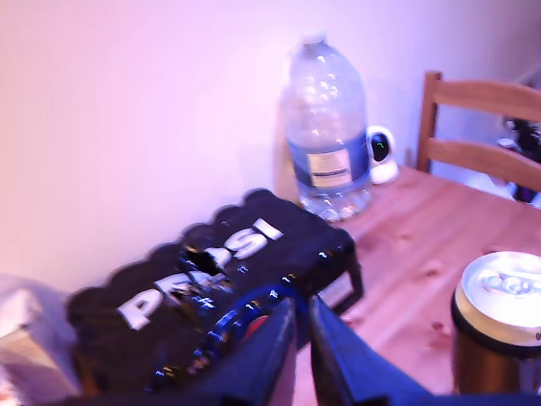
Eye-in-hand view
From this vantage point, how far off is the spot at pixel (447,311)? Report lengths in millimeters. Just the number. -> 624
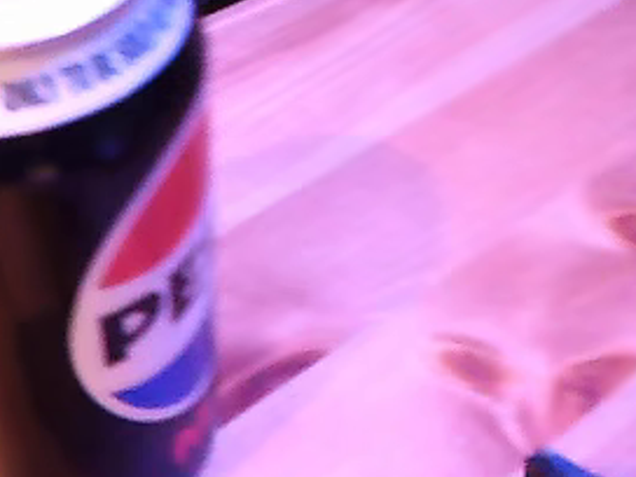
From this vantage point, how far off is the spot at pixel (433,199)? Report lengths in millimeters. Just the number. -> 281
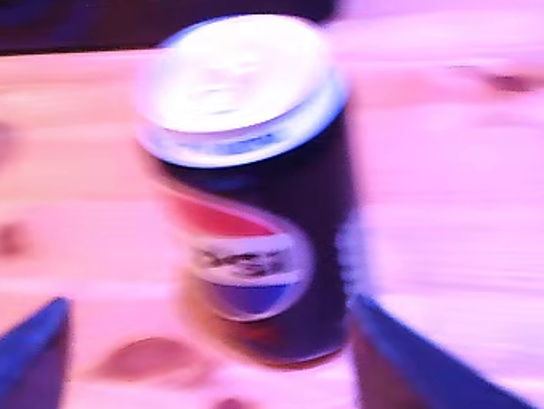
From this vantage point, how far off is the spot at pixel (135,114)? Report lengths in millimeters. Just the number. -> 391
